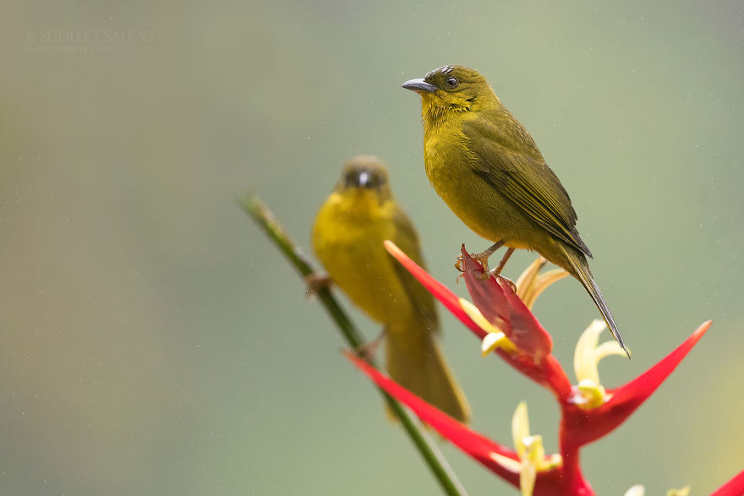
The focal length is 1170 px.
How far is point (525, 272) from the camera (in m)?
0.625
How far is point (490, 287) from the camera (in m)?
0.592
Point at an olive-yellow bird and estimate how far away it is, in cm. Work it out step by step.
Location: (499, 175)
Endpoints: (425, 76), (628, 355)
Span in pixels = sqrt((628 - 425)^2 + (355 - 76)^2) = 345 px
Physical span: about 17.5 cm
Depth = focal length * physical span / span in pixels = 1170 * 17.5 / 345 = 59.3 cm
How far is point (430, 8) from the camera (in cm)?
76.5
